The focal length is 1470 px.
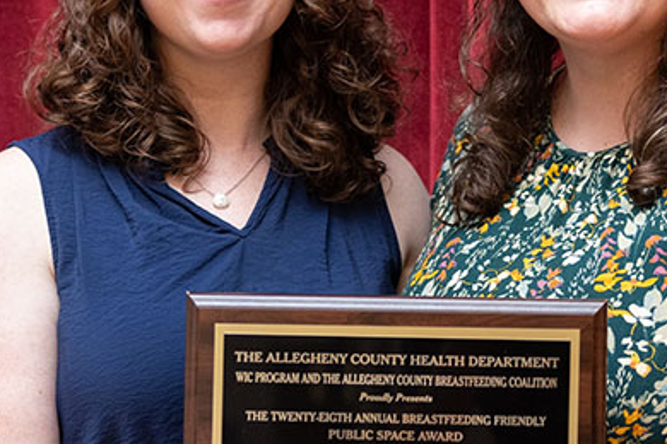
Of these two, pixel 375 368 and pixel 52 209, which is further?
pixel 52 209

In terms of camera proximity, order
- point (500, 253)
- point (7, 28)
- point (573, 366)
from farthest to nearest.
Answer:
point (7, 28) > point (500, 253) > point (573, 366)

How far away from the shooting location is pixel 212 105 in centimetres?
171

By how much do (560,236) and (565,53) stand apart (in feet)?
0.77

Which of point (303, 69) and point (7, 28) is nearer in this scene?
point (303, 69)

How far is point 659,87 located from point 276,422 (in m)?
0.53

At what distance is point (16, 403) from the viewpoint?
1.52 metres

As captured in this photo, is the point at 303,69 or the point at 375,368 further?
the point at 303,69

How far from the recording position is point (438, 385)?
1.30 meters

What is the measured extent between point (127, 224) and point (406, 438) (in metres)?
0.44

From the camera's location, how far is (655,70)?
5.06ft

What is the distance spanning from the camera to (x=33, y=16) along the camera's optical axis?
236 cm

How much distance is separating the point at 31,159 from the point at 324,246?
13.0 inches

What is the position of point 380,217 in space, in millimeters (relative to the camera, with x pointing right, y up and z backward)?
(56, 5, -1732)

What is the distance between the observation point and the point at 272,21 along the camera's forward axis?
1.66 metres

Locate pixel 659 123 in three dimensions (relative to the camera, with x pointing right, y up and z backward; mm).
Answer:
(325, 98, -1446)

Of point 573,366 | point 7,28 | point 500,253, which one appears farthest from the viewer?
point 7,28

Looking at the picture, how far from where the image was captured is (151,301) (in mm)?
1556

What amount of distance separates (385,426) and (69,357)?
15.6 inches

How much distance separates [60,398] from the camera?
155cm

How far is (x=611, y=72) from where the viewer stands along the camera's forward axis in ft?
5.13

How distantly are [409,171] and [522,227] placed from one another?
0.31 metres

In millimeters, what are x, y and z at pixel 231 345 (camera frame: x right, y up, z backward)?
(-90, -110, -1318)
